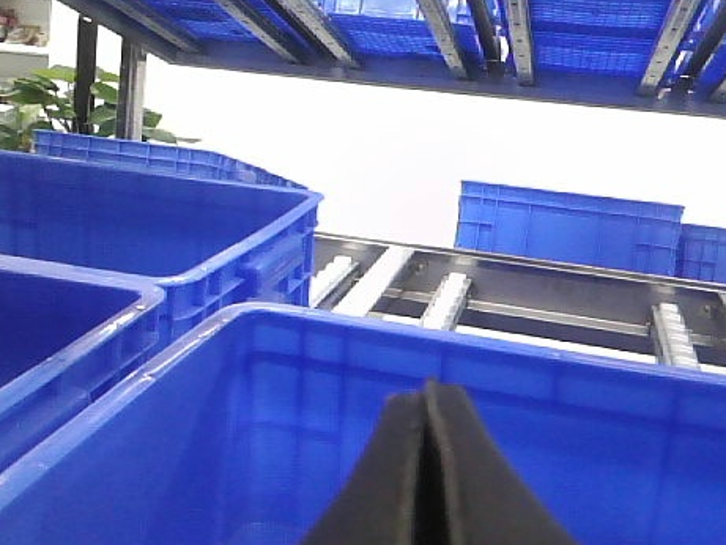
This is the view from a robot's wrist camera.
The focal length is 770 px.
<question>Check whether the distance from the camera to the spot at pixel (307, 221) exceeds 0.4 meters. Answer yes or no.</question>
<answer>Yes</answer>
